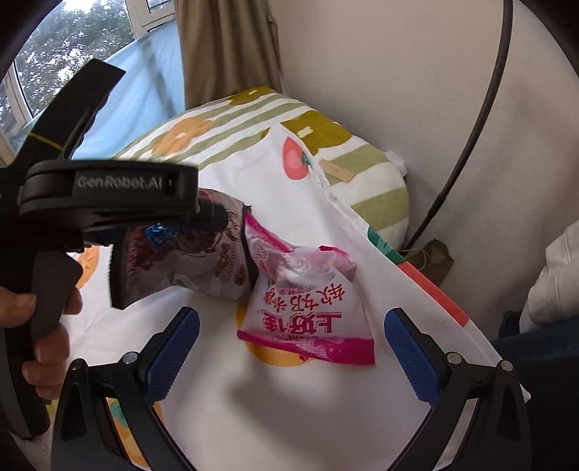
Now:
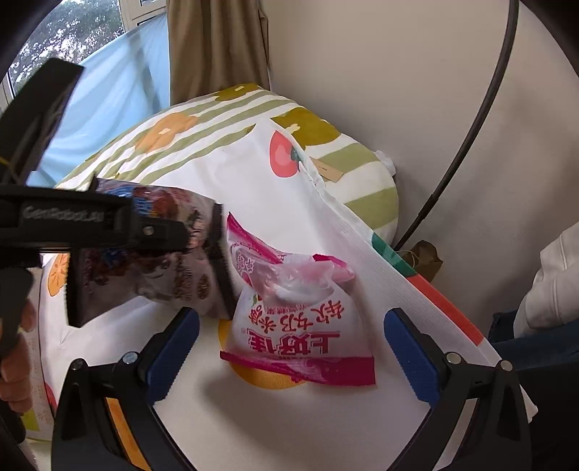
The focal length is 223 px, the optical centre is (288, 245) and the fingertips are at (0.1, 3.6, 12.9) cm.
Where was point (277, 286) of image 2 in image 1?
[288, 270]
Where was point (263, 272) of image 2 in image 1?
[276, 259]
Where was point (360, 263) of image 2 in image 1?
[359, 254]
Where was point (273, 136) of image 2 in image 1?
[286, 141]
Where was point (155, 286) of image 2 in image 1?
[191, 272]
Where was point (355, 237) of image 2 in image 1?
[355, 230]
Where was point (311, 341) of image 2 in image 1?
[317, 321]
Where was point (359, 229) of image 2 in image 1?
[358, 224]
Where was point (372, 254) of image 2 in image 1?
[369, 245]
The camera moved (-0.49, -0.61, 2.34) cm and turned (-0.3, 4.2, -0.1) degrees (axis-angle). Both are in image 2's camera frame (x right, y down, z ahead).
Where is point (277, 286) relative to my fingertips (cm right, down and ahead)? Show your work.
Match in image 1: (288, 270)
Lens distortion: small
Corrected for the turn = (288, 270) rotated by (0.3, -4.2, 0.1) degrees = (272, 269)
Shift in y = 269 − 286 = -17 px
Pixels from centre = 269 − 245 = 24 px
Depth = (focal length × move down − pixels from centre × move ahead) / shift = (223 × (-0.61) − 24 × 2.34) / (-17) = (-136.03 − 56.16) / (-17) = -192.19 / (-17) = 11.3 cm
Right of the camera = (x − centre x) × depth / focal length = (277 − 288) × 11.3 / 223 = -0.6 cm
Down from the camera = (y − centre y) × depth / focal length = (286 − 245) × 11.3 / 223 = 2.1 cm
Offset = (right, down, depth) − fingertips = (-0.6, 2.1, 11.3) − (0.1, 3.6, 12.9) = (-0.7, -1.5, -1.6) cm
Would closing now pinch that exact spot? no
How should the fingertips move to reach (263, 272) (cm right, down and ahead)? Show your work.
Match in image 1: (276, 259)
Lens distortion: small
Corrected for the turn = (276, 259) rotated by (0.3, -4.2, 0.1) degrees = (259, 258)
Shift in y = 258 − 272 = -14 px
Pixels from centre = 258 − 245 = 13 px
Depth = (focal length × move down − pixels from centre × move ahead) / shift = (223 × (-0.61) − 13 × 2.34) / (-14) = (-136.03 − 30.42) / (-14) = -166.45 / (-14) = 11.9 cm
Right of the camera = (x − centre x) × depth / focal length = (263 − 288) × 11.9 / 223 = -1.3 cm
Down from the camera = (y − centre y) × depth / focal length = (272 − 245) × 11.9 / 223 = 1.4 cm
Offset = (right, down, depth) − fingertips = (-1.3, 1.4, 11.9) − (0.1, 3.6, 12.9) = (-1.4, -2.2, -1.0) cm
Would closing now pinch that exact spot? no
